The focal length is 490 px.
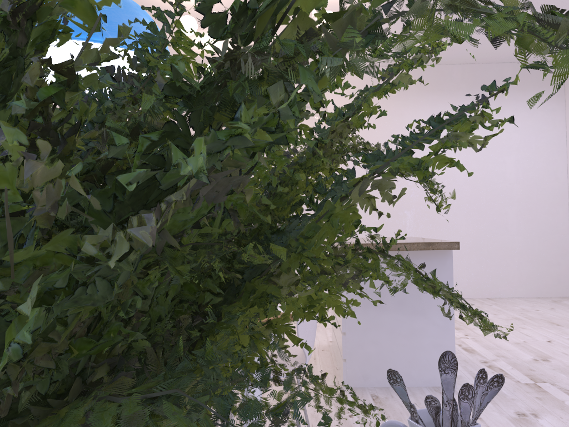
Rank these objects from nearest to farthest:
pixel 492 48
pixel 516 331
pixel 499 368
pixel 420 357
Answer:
pixel 420 357
pixel 499 368
pixel 516 331
pixel 492 48

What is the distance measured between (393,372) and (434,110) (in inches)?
241

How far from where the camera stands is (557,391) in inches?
108

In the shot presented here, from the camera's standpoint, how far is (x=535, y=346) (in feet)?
12.2

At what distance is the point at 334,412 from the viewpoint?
2.49 metres

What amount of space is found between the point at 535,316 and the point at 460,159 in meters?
2.13

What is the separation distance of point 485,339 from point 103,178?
13.9ft

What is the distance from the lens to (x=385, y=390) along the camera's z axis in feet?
9.21

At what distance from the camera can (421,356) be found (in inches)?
113

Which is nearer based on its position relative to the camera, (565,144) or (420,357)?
(420,357)

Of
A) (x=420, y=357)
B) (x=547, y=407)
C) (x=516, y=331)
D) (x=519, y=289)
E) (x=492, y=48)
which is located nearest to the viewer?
(x=547, y=407)

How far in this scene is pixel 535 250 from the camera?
6.10m

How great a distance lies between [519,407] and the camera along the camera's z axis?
2512 millimetres

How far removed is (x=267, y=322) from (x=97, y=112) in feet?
0.41

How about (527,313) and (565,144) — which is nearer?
(527,313)

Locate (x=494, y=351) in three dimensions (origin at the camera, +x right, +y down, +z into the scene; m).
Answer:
(1.53, 1.01, 3.60)

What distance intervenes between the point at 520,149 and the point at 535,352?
3346 millimetres

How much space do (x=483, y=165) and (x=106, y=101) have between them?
21.2 ft

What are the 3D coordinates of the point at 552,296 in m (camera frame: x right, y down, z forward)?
(3.31, 1.02, 6.08)

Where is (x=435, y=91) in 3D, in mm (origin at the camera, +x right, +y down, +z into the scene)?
(1894, -1531, 6186)

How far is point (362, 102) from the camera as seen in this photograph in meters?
0.29

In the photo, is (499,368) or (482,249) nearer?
(499,368)

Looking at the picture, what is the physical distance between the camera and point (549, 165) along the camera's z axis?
20.1ft
